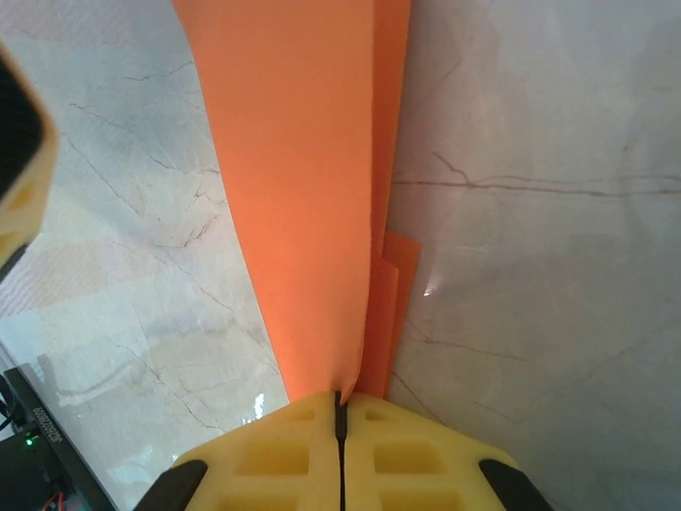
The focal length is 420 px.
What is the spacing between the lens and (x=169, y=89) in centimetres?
10.9

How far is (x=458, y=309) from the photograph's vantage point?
71 mm

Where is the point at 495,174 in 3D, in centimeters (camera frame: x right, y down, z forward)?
(2.3, -1.2, 6.1)

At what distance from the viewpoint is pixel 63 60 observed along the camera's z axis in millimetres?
147

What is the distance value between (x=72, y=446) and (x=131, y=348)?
20.6 centimetres

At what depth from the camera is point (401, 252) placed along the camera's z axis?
74 mm

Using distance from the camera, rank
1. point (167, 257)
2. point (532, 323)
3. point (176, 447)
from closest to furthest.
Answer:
point (532, 323) < point (167, 257) < point (176, 447)

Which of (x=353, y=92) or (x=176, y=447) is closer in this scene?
(x=353, y=92)

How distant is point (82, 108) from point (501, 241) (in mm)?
151

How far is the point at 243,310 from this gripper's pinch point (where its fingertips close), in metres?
0.040

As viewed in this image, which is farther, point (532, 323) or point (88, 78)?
point (88, 78)

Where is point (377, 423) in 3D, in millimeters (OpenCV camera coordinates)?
(7, 30, 75)

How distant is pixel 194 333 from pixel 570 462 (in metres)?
0.109

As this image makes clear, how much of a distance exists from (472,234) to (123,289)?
0.145 metres

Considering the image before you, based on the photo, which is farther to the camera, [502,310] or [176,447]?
[176,447]

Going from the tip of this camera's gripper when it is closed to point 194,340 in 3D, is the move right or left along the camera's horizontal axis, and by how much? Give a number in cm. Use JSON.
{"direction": "left", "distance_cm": 4.8}

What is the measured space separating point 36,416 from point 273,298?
0.357m

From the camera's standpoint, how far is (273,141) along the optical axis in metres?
0.083

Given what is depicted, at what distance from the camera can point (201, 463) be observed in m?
0.062

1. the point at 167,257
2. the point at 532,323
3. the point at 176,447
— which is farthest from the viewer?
the point at 176,447

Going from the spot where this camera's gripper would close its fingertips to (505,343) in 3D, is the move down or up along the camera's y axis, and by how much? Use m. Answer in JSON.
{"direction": "up", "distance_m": 0.021}

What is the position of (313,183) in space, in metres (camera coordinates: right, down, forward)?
(-0.004, -0.014, 0.078)

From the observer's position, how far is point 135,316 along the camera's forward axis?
0.540 ft

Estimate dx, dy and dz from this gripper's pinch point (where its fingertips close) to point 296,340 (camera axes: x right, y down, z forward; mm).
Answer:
(-10, -17, 1)

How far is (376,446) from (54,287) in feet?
0.756

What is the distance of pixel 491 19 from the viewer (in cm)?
5.6

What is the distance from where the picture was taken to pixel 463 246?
2.65 inches
